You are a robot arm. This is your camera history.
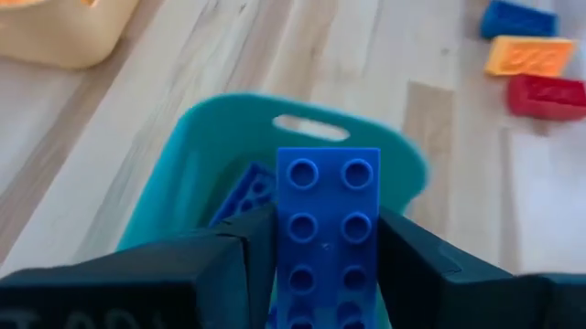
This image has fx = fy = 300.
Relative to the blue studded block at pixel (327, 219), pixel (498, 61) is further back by 0.194 m.
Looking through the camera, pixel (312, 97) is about 0.269 m away.
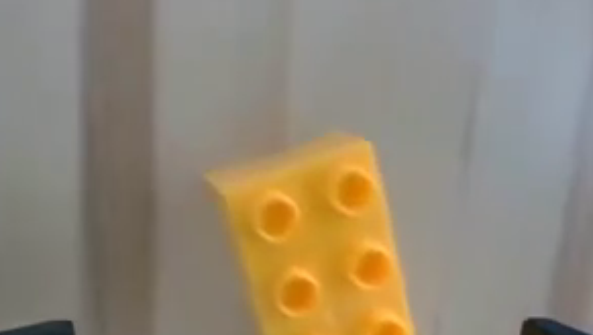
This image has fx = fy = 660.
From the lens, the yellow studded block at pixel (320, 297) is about 0.130 m away.
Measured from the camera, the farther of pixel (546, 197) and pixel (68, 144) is pixel (546, 197).
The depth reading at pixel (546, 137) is 0.171 m.
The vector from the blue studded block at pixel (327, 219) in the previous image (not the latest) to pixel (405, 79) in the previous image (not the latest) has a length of 0.241 m.
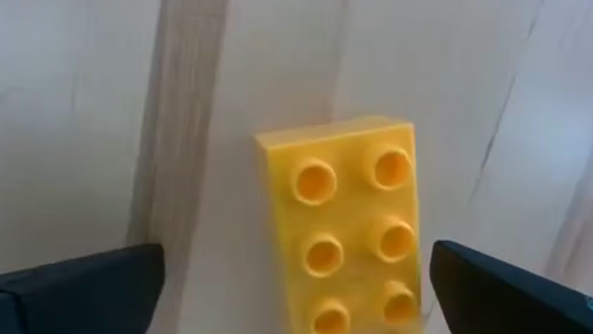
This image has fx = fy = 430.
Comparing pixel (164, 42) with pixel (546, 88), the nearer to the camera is pixel (164, 42).
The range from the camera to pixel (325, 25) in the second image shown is 0.148 m.
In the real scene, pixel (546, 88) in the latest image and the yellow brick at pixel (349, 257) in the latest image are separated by 0.073 m, point to point.
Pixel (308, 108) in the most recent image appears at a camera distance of 0.104 m.
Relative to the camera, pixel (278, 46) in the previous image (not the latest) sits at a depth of 0.145 m.
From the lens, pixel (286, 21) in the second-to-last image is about 0.146 m away.
